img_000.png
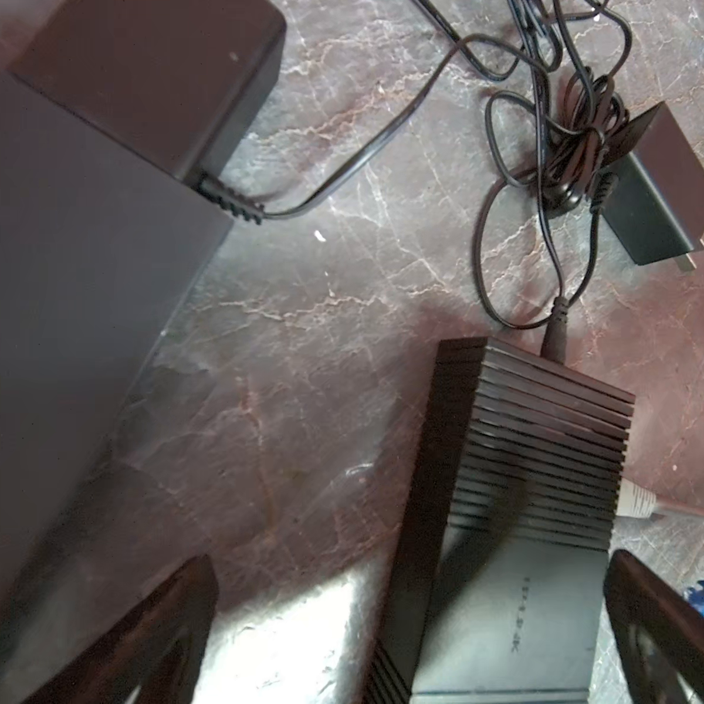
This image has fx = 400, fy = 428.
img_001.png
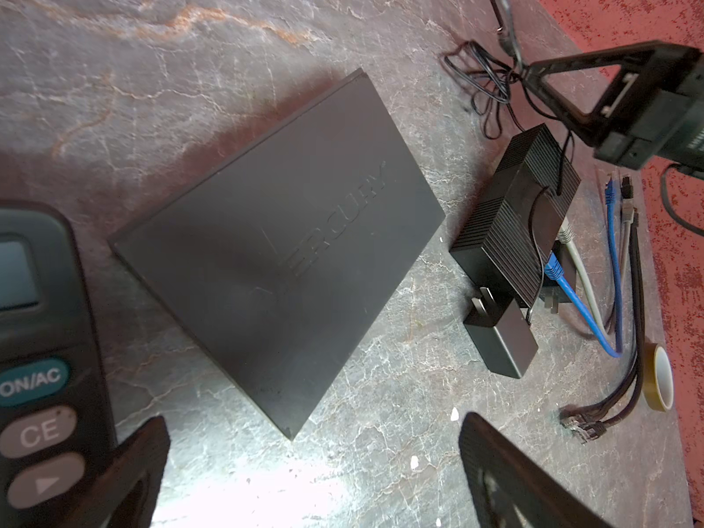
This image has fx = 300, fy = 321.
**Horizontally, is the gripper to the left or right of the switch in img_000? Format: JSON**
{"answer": "left"}

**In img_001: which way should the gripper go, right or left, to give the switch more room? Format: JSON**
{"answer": "left"}

